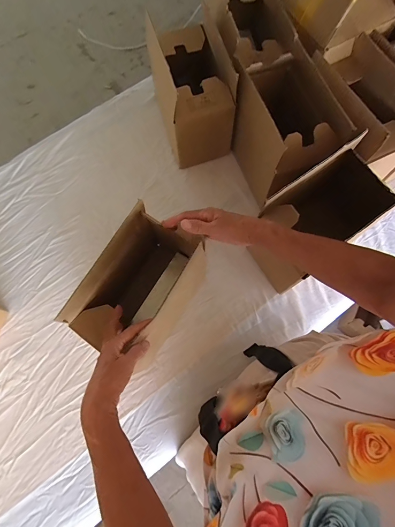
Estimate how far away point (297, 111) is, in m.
0.555
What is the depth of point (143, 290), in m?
0.483
